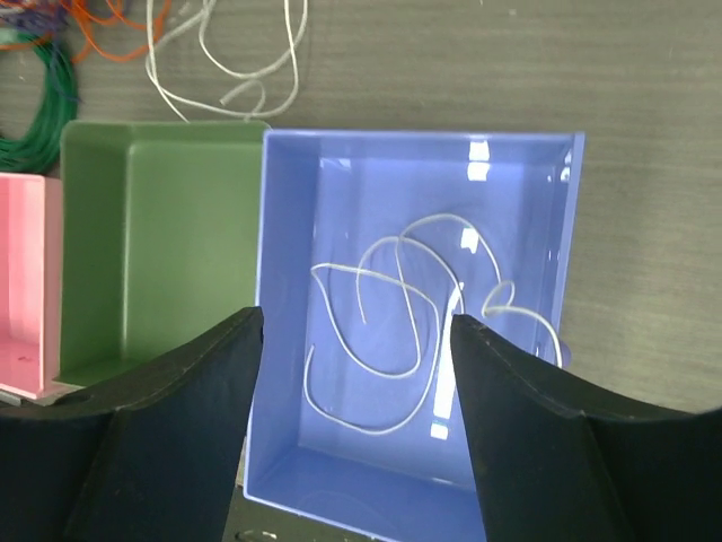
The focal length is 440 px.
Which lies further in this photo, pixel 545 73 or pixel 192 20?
pixel 192 20

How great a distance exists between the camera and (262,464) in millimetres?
285

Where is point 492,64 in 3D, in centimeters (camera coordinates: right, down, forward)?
(8.2, -12.9, 27.6)

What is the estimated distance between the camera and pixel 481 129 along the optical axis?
281 millimetres

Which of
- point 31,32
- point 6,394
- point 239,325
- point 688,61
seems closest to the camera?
point 239,325

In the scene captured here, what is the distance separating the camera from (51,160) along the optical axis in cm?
40.2

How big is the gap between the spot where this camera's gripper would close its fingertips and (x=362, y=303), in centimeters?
16.2

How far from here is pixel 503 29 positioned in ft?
0.893

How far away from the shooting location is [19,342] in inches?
16.90

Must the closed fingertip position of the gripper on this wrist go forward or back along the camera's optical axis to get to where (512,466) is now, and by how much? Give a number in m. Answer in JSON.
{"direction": "back", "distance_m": 0.062}

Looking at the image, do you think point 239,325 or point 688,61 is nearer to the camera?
point 239,325

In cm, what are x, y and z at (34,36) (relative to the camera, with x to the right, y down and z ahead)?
(-28.7, -20.4, 38.3)

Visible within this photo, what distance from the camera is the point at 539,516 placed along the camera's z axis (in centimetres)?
7.7

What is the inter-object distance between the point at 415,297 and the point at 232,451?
197 mm

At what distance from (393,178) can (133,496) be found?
25.5 cm

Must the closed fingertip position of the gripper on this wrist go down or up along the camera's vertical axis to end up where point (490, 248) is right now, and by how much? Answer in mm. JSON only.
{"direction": "up", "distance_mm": 32}

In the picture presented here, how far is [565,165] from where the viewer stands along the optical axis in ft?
0.690

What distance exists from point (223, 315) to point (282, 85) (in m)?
0.183

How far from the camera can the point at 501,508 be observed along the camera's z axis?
95 mm

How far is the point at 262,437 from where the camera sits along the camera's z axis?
281mm

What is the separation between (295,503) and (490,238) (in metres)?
0.203

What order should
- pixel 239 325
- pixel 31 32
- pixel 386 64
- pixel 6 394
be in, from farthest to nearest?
pixel 6 394 → pixel 31 32 → pixel 386 64 → pixel 239 325

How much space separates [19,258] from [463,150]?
434mm

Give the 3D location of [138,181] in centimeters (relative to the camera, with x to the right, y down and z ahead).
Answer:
(-19.1, -7.6, 37.3)

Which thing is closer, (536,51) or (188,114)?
(536,51)

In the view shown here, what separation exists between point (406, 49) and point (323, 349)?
215mm

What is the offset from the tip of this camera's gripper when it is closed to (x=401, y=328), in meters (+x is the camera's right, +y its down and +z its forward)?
(0.029, 0.021, 0.154)
